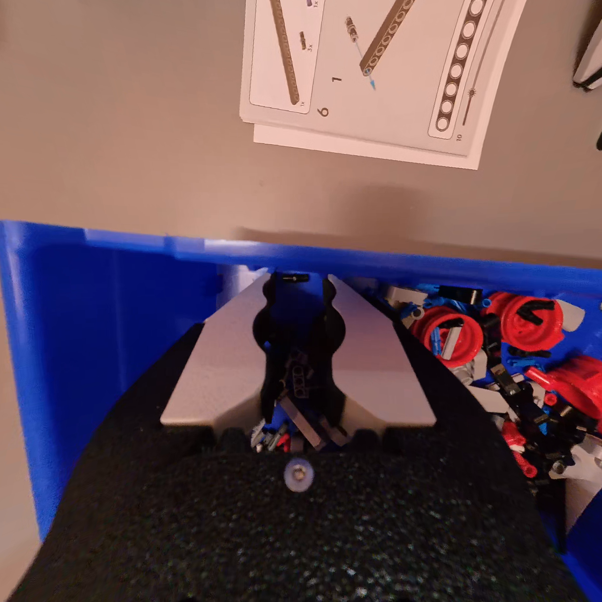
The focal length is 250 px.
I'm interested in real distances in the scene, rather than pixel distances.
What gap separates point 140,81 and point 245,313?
0.455 feet

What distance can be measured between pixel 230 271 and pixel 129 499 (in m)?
0.123

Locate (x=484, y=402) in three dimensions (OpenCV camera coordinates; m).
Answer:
(0.121, 0.067, 0.167)

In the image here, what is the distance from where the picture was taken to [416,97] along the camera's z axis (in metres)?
0.133

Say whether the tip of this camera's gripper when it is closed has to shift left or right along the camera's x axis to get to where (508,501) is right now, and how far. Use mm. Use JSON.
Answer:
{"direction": "right", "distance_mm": 41}

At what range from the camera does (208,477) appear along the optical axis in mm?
49

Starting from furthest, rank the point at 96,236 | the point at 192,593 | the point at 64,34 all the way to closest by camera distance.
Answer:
the point at 64,34 → the point at 96,236 → the point at 192,593

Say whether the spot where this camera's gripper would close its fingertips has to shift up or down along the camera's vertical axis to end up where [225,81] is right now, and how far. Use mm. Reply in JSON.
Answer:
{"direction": "up", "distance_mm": 101}

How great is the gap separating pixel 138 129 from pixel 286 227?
95 mm

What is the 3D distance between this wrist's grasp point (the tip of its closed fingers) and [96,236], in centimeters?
10.3

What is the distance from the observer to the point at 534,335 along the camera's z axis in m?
0.142

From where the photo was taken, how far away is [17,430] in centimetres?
18.2

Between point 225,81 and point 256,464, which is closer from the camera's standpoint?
point 256,464

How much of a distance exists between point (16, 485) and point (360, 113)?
0.353m

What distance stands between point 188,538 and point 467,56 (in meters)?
0.212

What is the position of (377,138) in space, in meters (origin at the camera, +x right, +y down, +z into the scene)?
(0.042, -0.089, 0.139)

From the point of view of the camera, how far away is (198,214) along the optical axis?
0.488ft

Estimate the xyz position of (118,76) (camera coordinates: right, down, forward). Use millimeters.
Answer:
(-95, -117, 132)

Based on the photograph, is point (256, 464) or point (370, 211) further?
point (370, 211)

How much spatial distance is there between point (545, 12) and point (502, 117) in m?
0.047

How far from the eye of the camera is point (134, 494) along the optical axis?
0.048 meters

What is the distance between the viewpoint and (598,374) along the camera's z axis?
144 millimetres

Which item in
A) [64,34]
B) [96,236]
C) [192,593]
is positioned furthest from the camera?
[64,34]

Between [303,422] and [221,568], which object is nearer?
[221,568]

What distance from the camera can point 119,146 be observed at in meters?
0.140

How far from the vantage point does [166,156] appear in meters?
0.141

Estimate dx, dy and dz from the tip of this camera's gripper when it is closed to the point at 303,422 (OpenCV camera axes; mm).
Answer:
(1, 92, 9)
